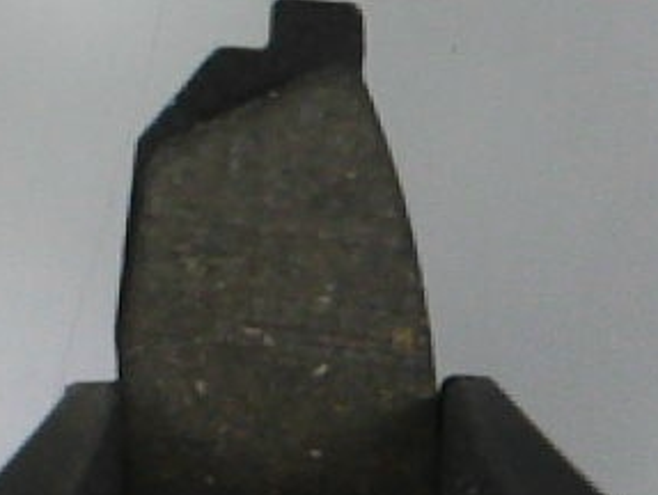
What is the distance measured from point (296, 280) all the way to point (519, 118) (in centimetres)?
103.2

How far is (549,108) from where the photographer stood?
1133mm

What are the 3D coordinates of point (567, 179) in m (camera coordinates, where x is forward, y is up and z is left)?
(1.113, 0.066, -0.232)

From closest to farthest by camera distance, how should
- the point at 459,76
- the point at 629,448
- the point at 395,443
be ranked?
the point at 395,443, the point at 629,448, the point at 459,76

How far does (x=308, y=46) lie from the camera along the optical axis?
5.31 inches

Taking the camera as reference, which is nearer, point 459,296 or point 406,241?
point 406,241

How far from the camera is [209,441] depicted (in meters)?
0.12

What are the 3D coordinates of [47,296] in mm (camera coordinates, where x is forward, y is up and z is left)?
(1083, -48, 271)

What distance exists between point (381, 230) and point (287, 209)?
0.01 metres

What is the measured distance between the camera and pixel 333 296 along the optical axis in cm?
12.6

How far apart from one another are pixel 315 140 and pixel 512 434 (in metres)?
0.04

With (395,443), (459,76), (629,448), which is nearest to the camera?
(395,443)

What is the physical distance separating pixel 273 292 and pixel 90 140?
1035 millimetres

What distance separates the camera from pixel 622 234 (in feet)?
3.60

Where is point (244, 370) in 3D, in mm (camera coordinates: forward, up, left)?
(123, -13, 9)

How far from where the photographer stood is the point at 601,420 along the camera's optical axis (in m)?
1.05

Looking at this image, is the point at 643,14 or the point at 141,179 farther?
the point at 643,14

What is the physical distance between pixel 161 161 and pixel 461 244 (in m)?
0.98

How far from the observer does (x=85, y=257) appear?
1.09m

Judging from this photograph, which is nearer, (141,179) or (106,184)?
(141,179)

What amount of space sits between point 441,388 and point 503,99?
1.04m

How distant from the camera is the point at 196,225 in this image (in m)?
0.12

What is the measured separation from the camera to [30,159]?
1.12 m
